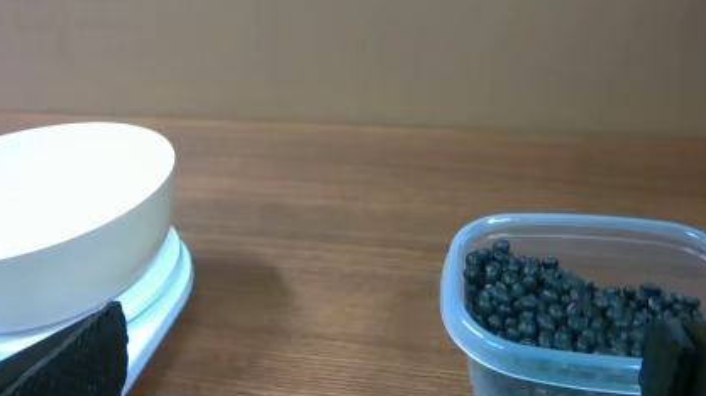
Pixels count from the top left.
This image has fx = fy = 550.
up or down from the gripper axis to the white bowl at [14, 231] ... down
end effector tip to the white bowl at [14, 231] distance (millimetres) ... 380
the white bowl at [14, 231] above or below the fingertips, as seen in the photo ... above
